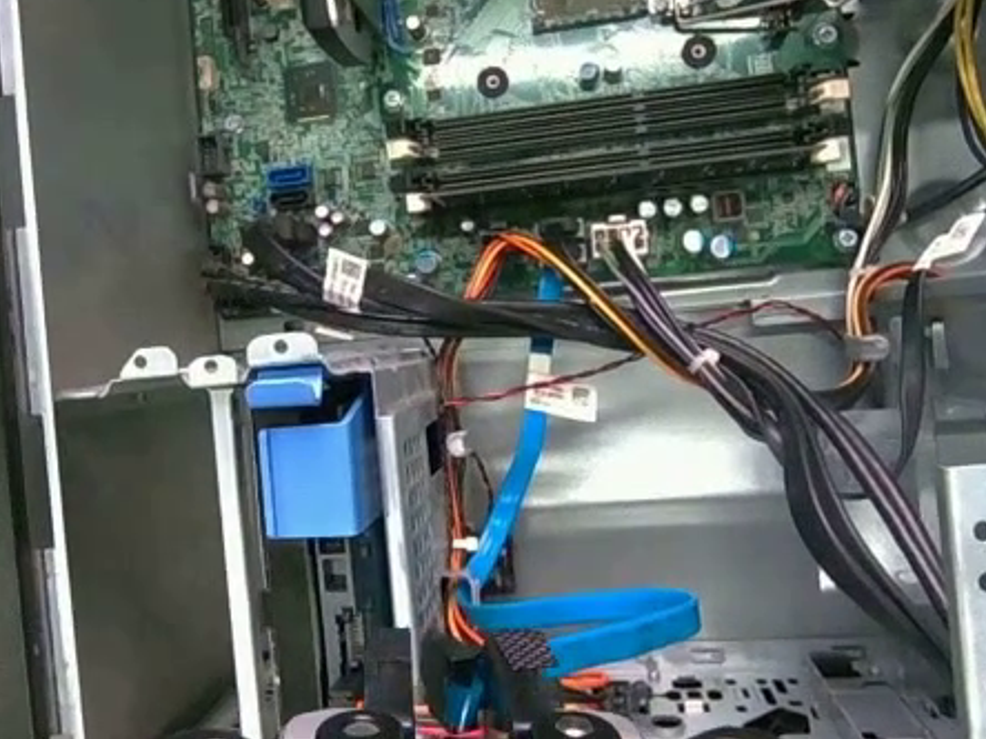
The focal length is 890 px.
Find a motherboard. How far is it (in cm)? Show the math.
Position in the image: (545, 12)
Edge pixels: (196, 39), (853, 39)
Apparent size = 853 − 196 = 657 px
True size ≈ 24.9 cm
Depth = focal length × true size ÷ apparent size = 890 × 24.9 ÷ 657 = 33.7 cm
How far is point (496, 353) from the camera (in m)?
0.342
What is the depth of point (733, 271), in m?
0.320
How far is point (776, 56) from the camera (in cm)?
31.4
